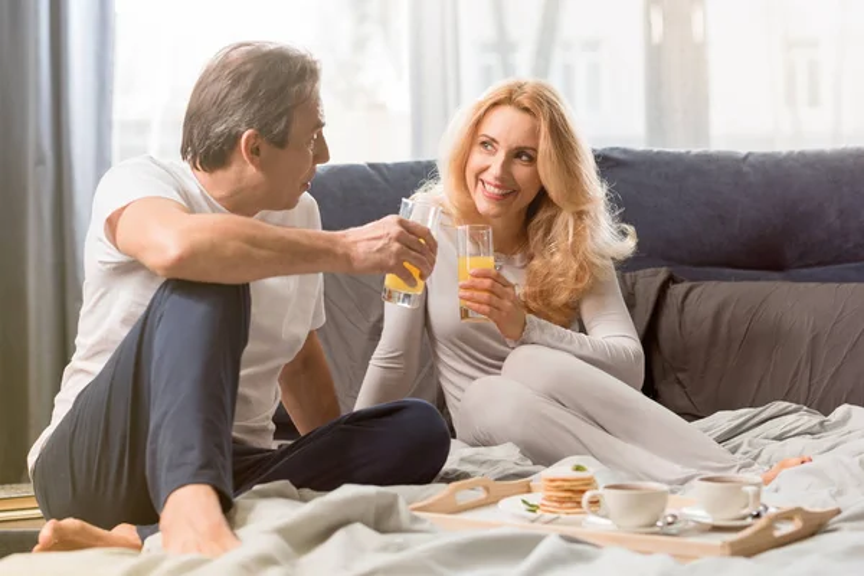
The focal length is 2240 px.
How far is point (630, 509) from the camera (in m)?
3.140
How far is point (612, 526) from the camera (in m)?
3.206
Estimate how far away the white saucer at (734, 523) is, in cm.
318.7
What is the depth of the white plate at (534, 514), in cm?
333.2
